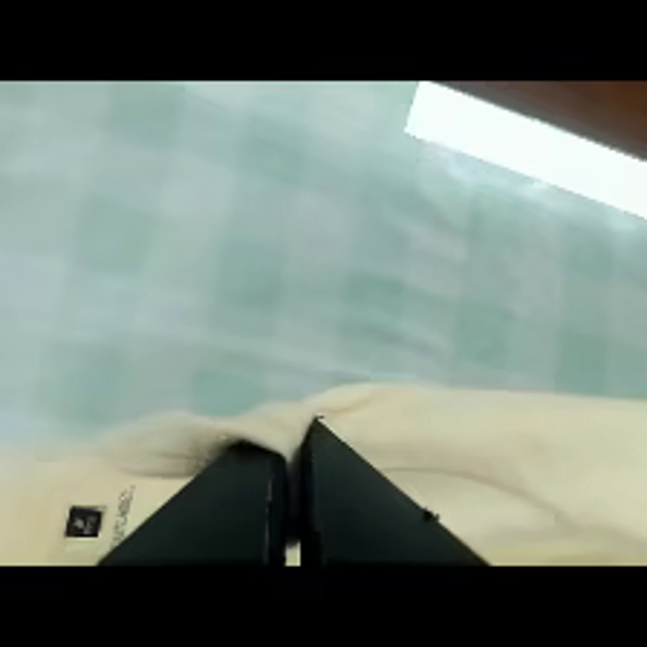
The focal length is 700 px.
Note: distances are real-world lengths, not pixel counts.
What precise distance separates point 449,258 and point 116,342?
0.21 meters

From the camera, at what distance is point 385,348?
1.375 feet

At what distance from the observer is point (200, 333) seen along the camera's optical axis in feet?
1.26

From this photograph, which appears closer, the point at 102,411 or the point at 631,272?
the point at 102,411

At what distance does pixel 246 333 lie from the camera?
0.40 meters

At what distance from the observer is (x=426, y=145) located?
17.62 inches

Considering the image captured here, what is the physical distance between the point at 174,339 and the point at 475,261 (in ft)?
0.66

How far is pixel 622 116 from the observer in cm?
50.3

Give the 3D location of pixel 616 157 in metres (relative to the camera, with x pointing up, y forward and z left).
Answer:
(0.127, 0.496, -0.225)

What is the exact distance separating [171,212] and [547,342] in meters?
0.26

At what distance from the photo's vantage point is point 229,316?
15.41 inches

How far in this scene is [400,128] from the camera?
1.456 ft

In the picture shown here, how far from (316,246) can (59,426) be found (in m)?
0.18

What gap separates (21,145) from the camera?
368 mm

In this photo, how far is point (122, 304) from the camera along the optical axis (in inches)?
14.68

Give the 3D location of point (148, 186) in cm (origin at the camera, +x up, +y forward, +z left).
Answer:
(8.3, 38.6, 8.5)

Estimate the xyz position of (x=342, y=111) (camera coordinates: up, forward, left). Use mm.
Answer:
(140, 433, -25)

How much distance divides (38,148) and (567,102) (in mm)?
354

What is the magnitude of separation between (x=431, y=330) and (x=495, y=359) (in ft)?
0.16
